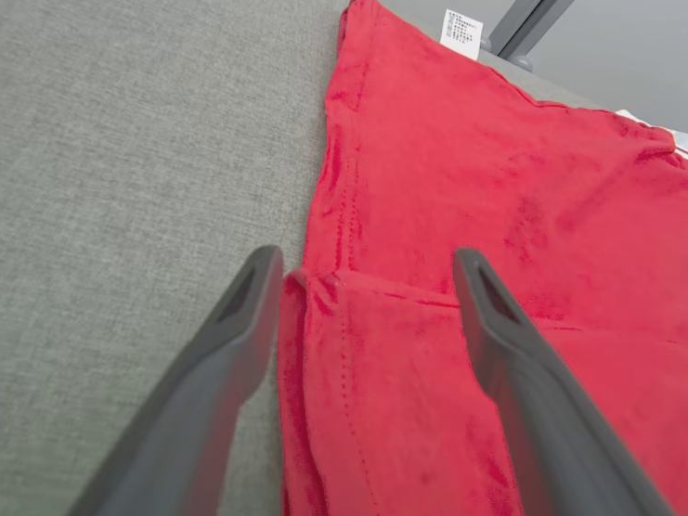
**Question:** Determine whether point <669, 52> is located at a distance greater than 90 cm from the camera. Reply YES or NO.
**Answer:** NO

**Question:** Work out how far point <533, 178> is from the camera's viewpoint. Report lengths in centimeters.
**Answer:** 22.5 cm

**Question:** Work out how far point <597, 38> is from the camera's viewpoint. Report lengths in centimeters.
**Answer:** 55.3 cm

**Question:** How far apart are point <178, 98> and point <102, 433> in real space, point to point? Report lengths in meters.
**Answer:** 0.120 m

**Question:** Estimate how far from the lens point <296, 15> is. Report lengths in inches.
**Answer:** 9.4 in

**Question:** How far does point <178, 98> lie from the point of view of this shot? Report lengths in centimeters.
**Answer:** 17.6 cm

